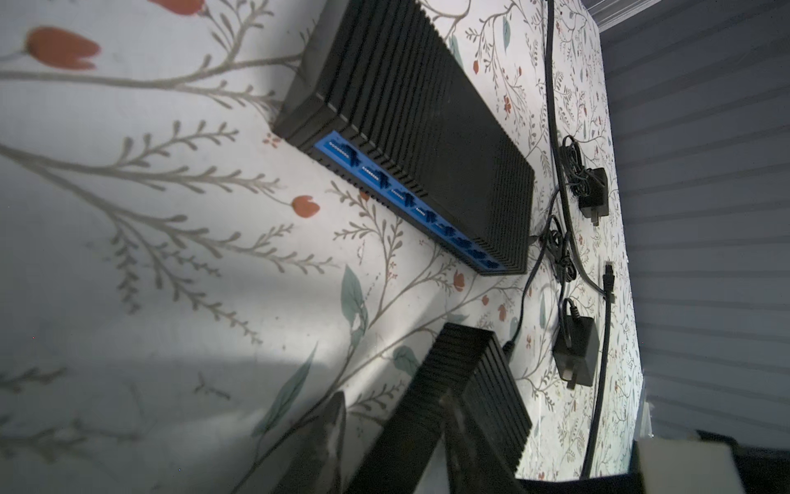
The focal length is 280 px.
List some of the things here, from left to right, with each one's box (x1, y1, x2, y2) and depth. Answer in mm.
- black network switch: [273, 0, 534, 275], 87 mm
- black network switch: [346, 323, 532, 494], 119 mm
- black power adapter: [553, 299, 599, 389], 244 mm
- black power adapter: [579, 168, 609, 226], 345 mm

